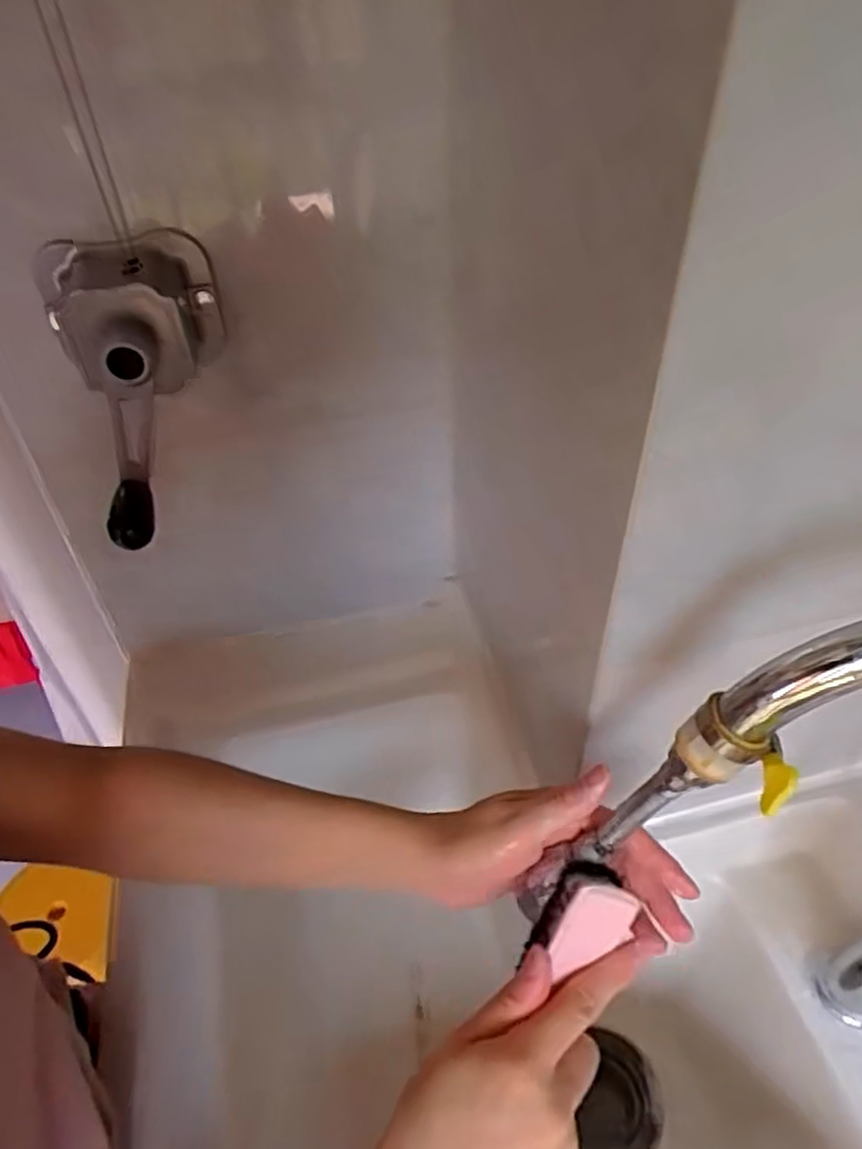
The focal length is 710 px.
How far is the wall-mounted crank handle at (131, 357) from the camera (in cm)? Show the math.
Edge pixels: (53, 239), (142, 549)
Actual span ≈ 22.2 cm
Span in the image = sqrt((142 - 53)^2 + (549 - 239)^2) = 323 px
Depth = focal length * actual span / span in the image = 710 * 22.2 / 323 = 48.8 cm
